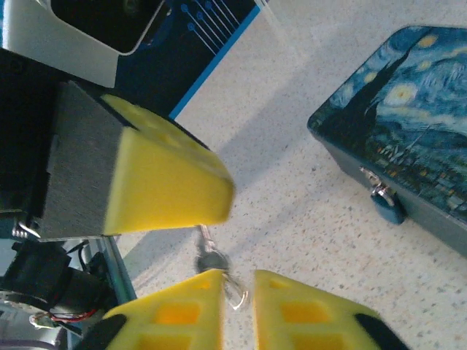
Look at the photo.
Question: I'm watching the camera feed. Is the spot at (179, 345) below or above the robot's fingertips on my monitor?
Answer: Below

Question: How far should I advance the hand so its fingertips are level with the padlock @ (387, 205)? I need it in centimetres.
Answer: 13 centimetres

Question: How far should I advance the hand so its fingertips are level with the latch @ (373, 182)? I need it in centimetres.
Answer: 13 centimetres

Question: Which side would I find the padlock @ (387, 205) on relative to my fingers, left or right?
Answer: Right

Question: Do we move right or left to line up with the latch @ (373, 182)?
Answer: Right

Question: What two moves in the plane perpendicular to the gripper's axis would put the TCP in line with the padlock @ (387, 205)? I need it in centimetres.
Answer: 12 centimetres to the right, 5 centimetres down

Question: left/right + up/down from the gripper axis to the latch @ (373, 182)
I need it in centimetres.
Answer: 11 centimetres to the right, 3 centimetres down

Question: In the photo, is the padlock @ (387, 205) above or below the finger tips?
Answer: Above

